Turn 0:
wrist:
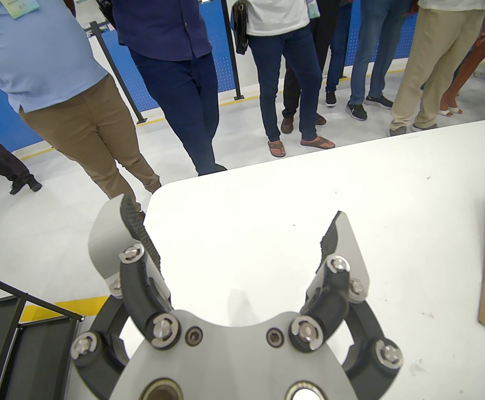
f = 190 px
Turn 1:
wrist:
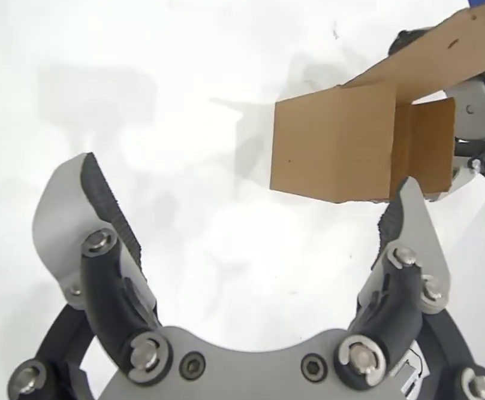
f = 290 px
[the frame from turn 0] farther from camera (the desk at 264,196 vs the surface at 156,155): surface at 156,155
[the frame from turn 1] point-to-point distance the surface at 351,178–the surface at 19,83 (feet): 0.7
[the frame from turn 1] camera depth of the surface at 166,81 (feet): 0.7
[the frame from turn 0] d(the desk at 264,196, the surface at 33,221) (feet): 7.5
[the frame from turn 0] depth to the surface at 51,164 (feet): 7.4
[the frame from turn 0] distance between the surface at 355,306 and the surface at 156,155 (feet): 7.1
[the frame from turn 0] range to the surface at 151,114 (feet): 8.5
